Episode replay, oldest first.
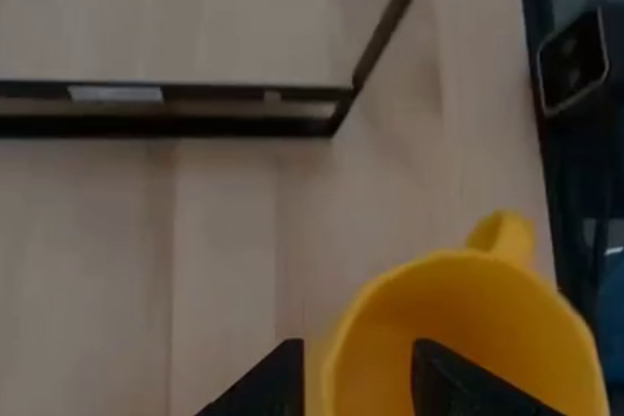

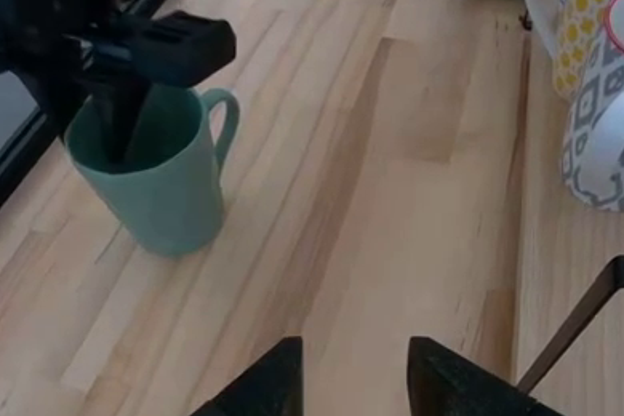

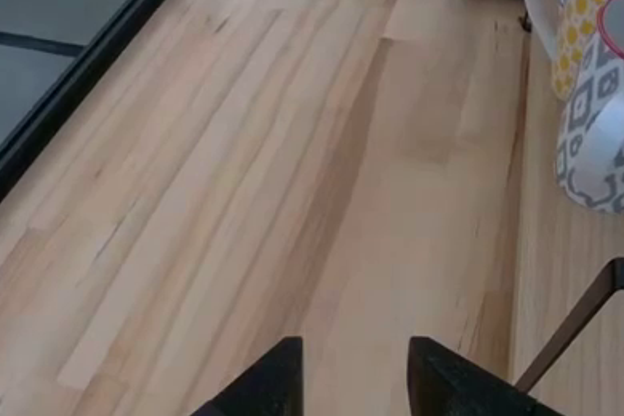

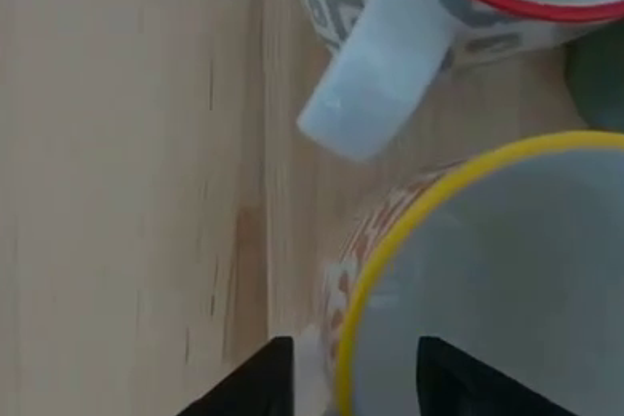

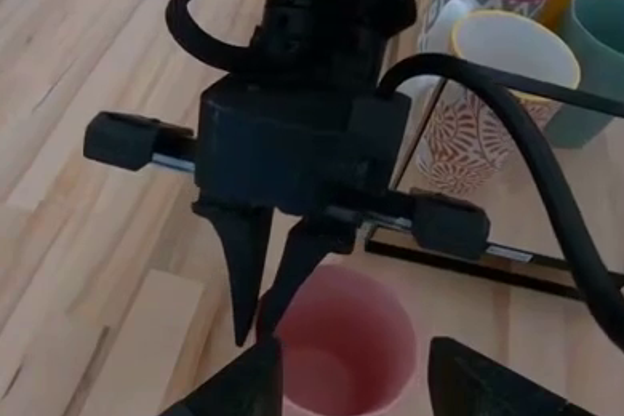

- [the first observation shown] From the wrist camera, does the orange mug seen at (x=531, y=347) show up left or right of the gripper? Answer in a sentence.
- In the photo, the orange mug seen at (x=531, y=347) is found to the right of the gripper.
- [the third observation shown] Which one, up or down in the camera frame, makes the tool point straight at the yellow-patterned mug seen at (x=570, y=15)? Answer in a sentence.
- From the wrist cam's viewpoint, getting the tool on the yellow-patterned mug seen at (x=570, y=15) means going up.
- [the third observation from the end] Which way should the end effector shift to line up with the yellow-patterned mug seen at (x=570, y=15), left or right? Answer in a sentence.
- For alignment with the yellow-patterned mug seen at (x=570, y=15), the direction of travel is right.
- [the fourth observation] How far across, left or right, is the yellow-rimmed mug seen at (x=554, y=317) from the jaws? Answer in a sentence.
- The lateral offset of the yellow-rimmed mug seen at (x=554, y=317) from the gripper fingertips is 55 millimetres right.
